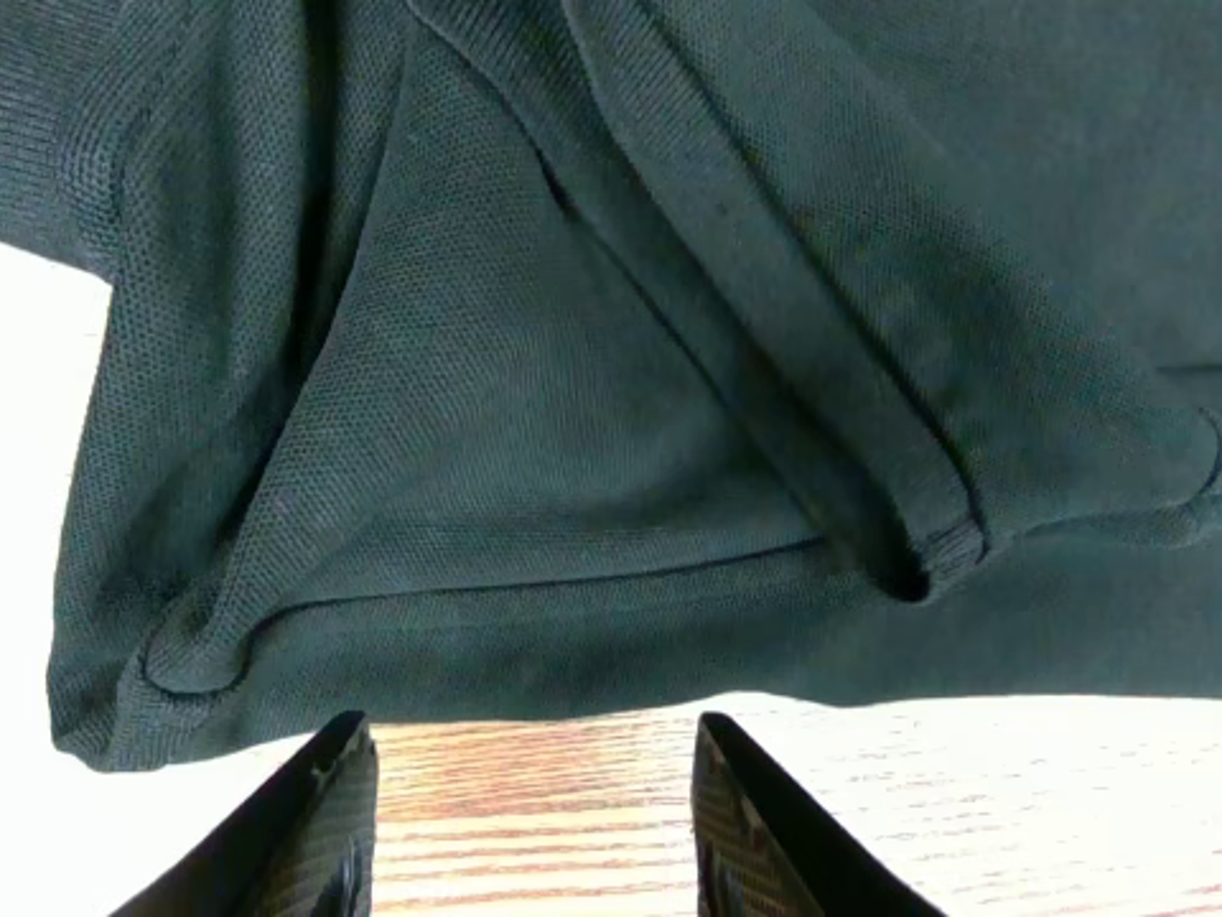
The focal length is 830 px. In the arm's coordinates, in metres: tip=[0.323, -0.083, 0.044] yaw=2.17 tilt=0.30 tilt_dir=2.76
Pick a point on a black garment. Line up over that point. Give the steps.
Black garment: pixel (719, 345)
Spot straight below the gripper: (460, 570)
Gap right in the picture ≈ 0.048 m
Gap up in the picture ≈ 0.038 m
Picture right, in the arm's axes = (cos(yaw), sin(yaw)) = (cos(2.17), sin(2.17)) = (-0.564, 0.826)
Picture up, in the arm's axes = (-sin(yaw), cos(yaw)) = (-0.826, -0.564)
Move = gap right × picture right + gap up × picture up = 0.048 × (-0.564, 0.826) + 0.038 × (-0.826, -0.564) = (-0.058, 0.018) m
Target = tip + move = (0.323, -0.083) + (-0.058, 0.018) = (0.265, -0.065) m
Distance to move = √((-0.058)² + 0.018²) = 0.061 m
Lined up before the move (within 0.02 m)? 0.061 ≥ 0.02, so no
